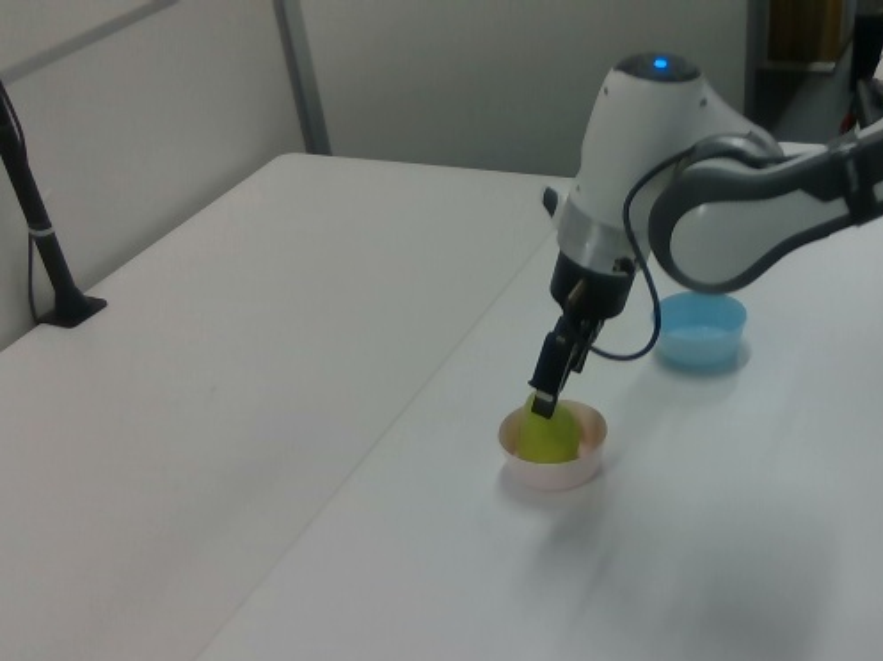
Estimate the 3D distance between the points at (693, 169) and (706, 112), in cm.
6.6
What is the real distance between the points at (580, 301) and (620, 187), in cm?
12.2
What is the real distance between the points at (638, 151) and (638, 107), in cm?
3.6
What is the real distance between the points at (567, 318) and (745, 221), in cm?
23.8
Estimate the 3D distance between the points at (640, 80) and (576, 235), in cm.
14.8
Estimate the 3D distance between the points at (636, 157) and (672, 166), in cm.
3.6
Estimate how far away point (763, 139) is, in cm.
90.4
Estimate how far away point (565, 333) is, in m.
1.003
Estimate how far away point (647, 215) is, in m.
0.937
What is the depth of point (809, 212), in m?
0.812
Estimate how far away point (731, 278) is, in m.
0.845
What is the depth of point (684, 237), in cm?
83.0
